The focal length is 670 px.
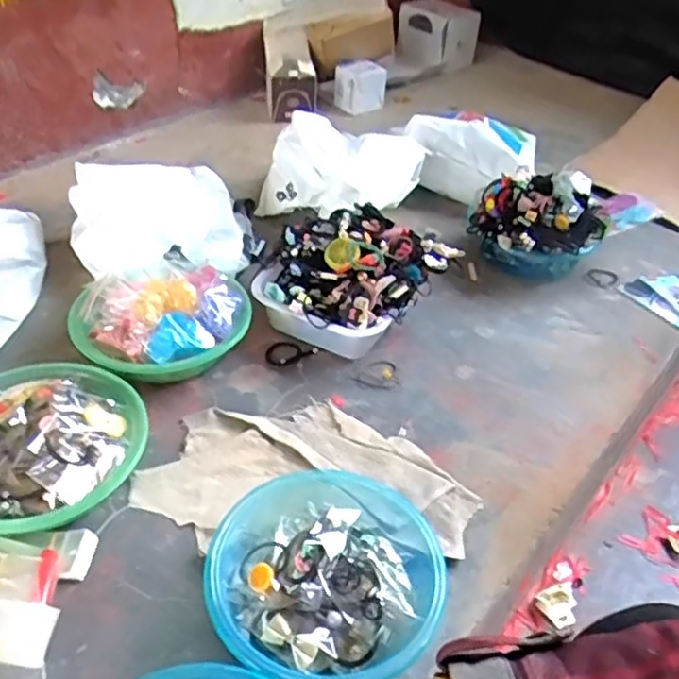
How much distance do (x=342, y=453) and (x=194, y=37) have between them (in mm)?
1249

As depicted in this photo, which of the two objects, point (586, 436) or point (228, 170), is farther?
point (228, 170)

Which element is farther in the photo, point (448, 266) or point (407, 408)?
point (448, 266)

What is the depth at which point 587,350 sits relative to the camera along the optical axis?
102.7cm

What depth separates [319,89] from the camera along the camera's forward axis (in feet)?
5.871

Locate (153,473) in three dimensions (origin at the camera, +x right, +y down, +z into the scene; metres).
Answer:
(-0.221, 0.159, 0.786)

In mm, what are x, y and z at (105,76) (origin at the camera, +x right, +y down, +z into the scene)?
(-511, -572, 1468)

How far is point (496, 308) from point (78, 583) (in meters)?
0.727

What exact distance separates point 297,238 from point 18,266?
0.447 metres

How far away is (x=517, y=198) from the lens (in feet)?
3.601

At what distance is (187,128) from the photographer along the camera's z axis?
1617 millimetres

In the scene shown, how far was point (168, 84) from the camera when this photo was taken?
5.258 ft

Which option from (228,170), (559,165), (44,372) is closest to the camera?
(44,372)

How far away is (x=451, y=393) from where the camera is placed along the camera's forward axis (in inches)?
36.76

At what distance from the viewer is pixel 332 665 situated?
0.607 m

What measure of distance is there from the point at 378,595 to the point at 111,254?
0.692 metres

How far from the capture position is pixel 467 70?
2.042 m

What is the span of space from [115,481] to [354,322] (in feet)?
1.240

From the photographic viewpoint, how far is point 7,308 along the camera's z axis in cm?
101.5

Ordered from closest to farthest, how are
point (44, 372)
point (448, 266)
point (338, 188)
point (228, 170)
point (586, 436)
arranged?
1. point (44, 372)
2. point (586, 436)
3. point (448, 266)
4. point (338, 188)
5. point (228, 170)

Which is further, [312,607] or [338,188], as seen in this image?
[338,188]

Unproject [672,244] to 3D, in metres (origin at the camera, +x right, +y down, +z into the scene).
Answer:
(0.631, -0.180, 1.270)

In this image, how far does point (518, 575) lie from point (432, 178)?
2.804ft
